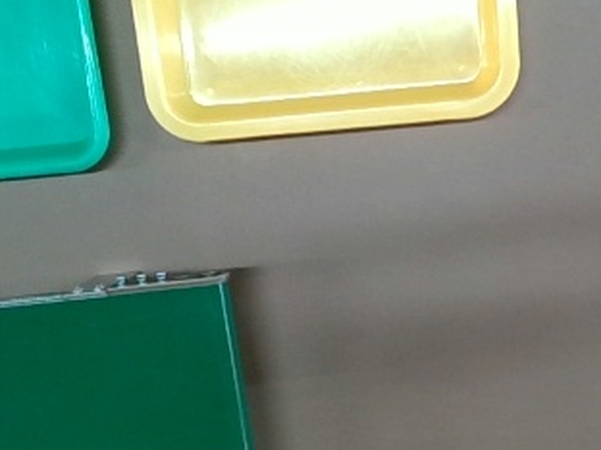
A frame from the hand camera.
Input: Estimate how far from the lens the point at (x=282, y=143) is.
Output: Roughly 56.5 cm.
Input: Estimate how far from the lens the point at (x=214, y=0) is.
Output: Roughly 55.7 cm.
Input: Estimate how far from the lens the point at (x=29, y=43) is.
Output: Roughly 58.3 cm.
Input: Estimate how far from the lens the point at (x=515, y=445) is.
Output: Roughly 57.5 cm.
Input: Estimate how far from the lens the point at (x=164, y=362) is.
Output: Roughly 53.9 cm.
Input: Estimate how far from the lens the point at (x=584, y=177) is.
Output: Roughly 53.3 cm.
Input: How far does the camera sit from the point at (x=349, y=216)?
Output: About 56.6 cm.
